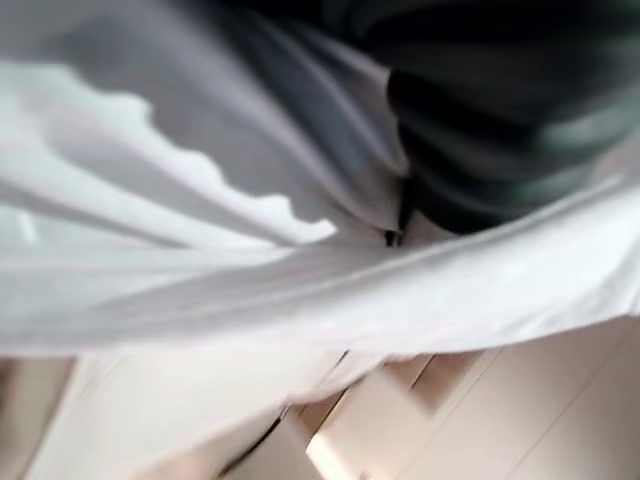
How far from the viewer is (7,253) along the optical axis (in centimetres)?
13.2

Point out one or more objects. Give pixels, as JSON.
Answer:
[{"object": "cloth", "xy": [251, 290]}]

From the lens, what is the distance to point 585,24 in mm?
86

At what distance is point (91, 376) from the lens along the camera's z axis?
1.356ft

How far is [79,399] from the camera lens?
420mm

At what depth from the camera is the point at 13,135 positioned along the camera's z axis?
116mm

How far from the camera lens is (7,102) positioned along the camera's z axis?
11.2cm
